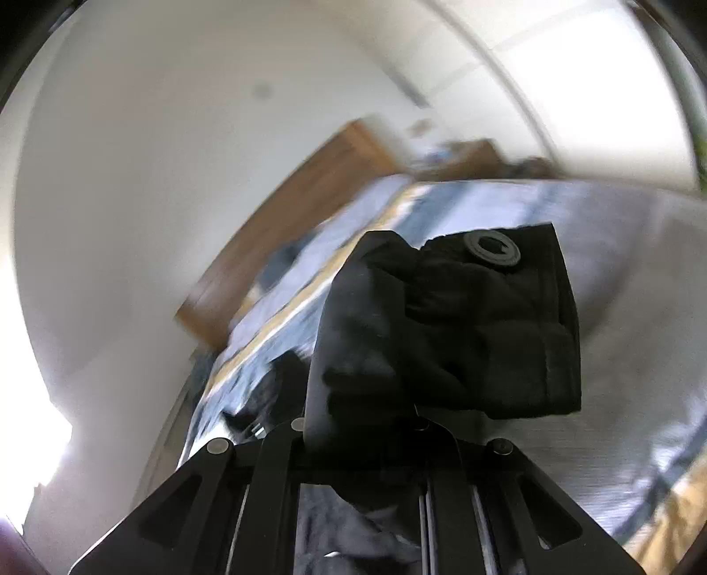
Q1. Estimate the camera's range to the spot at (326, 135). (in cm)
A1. 153.3 cm

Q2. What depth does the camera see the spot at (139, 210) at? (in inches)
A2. 56.6 in

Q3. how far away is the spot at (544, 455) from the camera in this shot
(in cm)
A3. 18.6 cm

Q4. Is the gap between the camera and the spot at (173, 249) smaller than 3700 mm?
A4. Yes

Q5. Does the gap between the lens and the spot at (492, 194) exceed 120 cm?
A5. No

